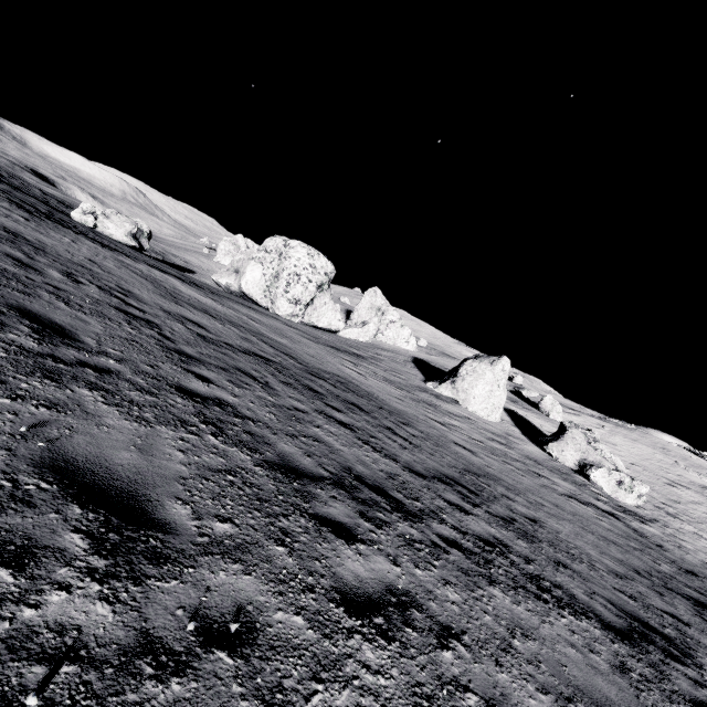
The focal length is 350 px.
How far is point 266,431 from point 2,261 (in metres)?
6.86

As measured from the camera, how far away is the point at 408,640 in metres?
3.09

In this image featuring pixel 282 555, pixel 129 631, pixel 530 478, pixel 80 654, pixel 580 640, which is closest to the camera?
pixel 80 654

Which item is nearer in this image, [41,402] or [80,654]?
[80,654]

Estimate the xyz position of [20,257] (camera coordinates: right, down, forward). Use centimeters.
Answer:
(-782, -224, 830)

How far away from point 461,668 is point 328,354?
19164mm

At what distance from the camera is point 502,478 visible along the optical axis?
1255cm

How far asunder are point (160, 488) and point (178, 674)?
1644mm

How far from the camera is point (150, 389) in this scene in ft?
17.0

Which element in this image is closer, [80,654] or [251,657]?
[80,654]

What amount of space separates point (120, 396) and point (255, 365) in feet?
18.2

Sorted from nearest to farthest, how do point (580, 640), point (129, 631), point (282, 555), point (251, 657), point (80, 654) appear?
1. point (80, 654)
2. point (129, 631)
3. point (251, 657)
4. point (282, 555)
5. point (580, 640)

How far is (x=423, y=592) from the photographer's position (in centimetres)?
388

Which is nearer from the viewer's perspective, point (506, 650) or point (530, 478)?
point (506, 650)

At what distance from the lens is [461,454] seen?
13.0 meters

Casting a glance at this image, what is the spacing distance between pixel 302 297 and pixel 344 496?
96.7 ft

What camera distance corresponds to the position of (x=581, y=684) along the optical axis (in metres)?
3.84

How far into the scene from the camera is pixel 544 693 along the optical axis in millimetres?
3379

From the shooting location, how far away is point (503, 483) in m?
12.0

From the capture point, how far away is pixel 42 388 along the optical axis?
382cm

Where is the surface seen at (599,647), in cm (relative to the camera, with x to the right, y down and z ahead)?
(337, 404, 485)

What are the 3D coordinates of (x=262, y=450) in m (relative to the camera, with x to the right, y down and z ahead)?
(-1.33, 1.41, 5.17)

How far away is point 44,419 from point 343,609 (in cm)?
326
